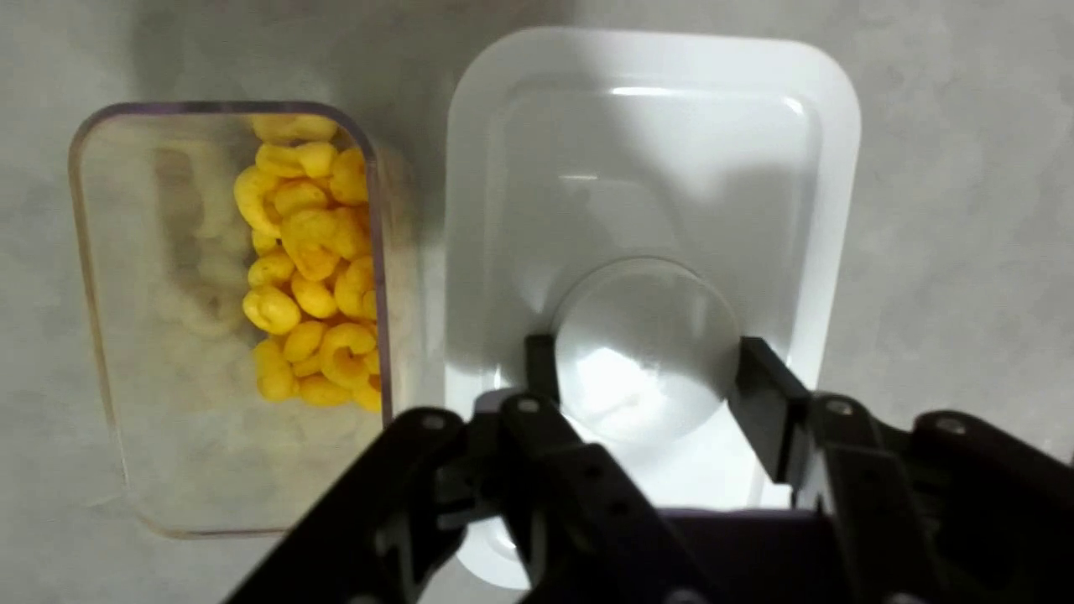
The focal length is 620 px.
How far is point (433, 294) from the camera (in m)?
0.381
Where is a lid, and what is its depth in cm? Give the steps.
Location: (650, 170)
Edge pixels: (447, 256), (835, 280)
Span in pixels = sqrt((835 - 447)^2 + (280 - 256)^2) = 389 px
True span: about 10.4 cm
Distance from the camera = focal length * true span / span in pixels = 620 * 10.4 / 389 = 16.6 cm
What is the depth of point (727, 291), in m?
0.166
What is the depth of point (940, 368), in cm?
40.8
